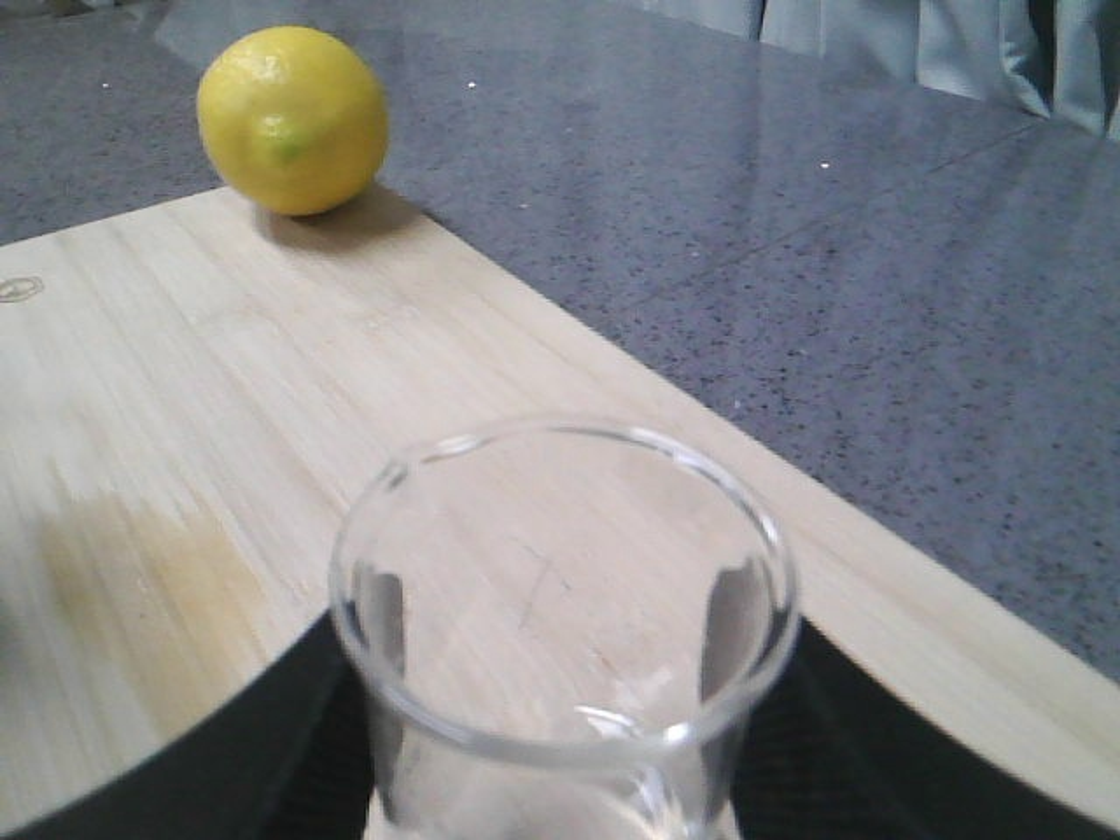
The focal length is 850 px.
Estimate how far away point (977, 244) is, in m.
0.343
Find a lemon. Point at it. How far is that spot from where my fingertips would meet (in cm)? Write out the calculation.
Where the fingertips would meet: pixel (570, 633), depth ≈ 11.7 cm
Lemon: pixel (293, 114), depth ≈ 28.1 cm
Forward = object depth - fingertip depth = 28.1 - 11.7 = 16.4 cm
Right of the fingertips ≈ -8.9 cm
Down from the fingertips ≈ -12.5 cm
Total distance = √(forward² + right² + down²) = √(16.4² + (-8.9)² + (-12.5)²) = 22.5 cm
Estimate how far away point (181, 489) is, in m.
0.213
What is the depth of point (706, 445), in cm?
21.9
